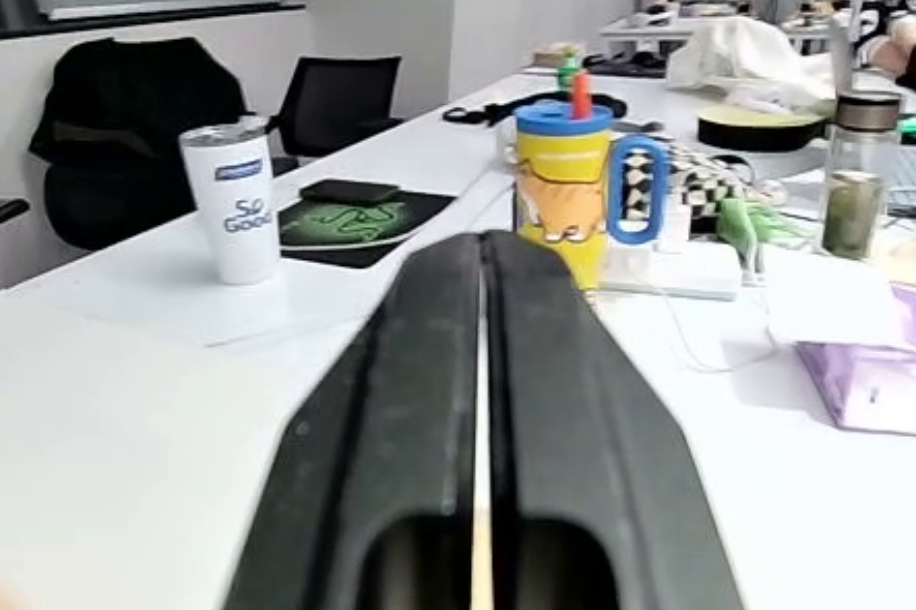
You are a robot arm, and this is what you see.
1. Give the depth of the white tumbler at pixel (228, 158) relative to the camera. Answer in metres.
0.660
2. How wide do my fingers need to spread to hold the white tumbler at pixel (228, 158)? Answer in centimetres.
8.0
